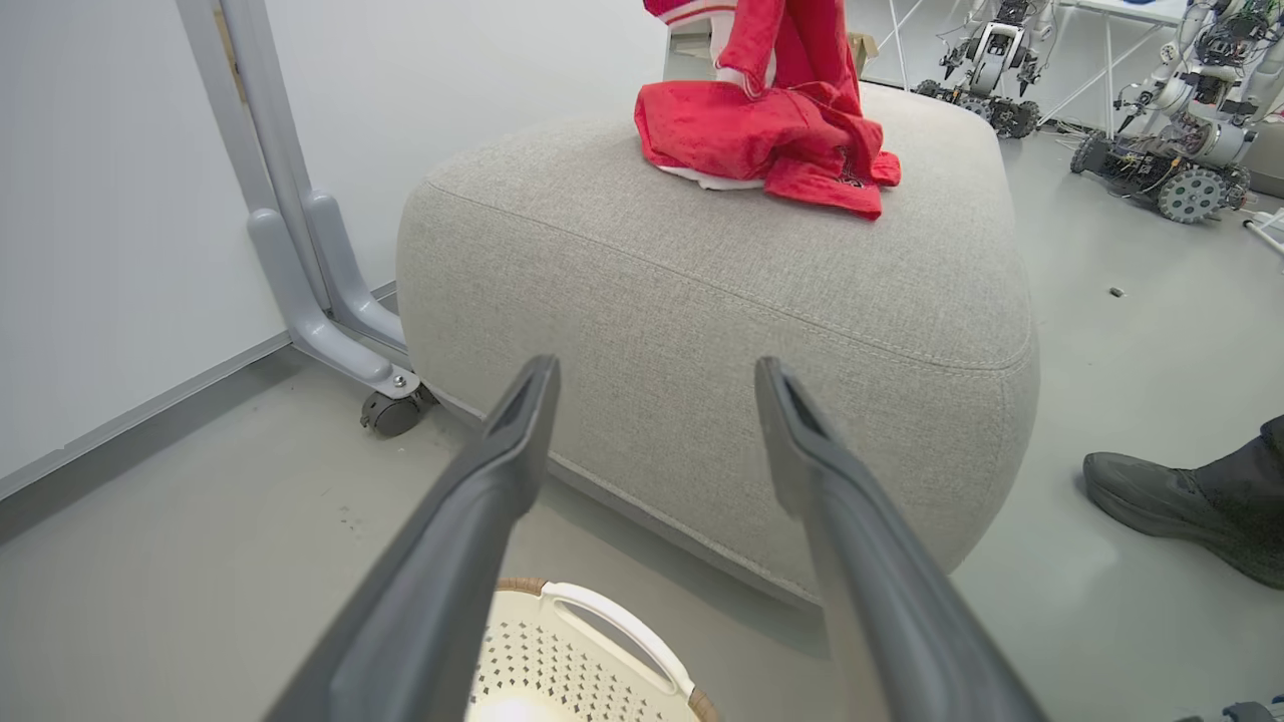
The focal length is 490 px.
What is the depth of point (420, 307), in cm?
48.9
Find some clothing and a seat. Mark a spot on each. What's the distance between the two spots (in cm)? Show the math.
Clothing: pixel (771, 129), depth ≈ 36.5 cm
Seat: pixel (721, 301), depth ≈ 34.7 cm
Gap in the image plane ≈ 13.8 cm
Depth gap = 36.5 - 34.7 = 1.8 cm
Total distance = sqrt(gap in the image plane^2 + depth gap^2) = sqrt(13.8^2 + 1.8^2) = 13.9 cm
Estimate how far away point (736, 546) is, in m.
0.42
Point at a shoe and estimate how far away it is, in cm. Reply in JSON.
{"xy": [1154, 490], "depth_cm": 62.9}
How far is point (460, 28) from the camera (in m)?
0.72
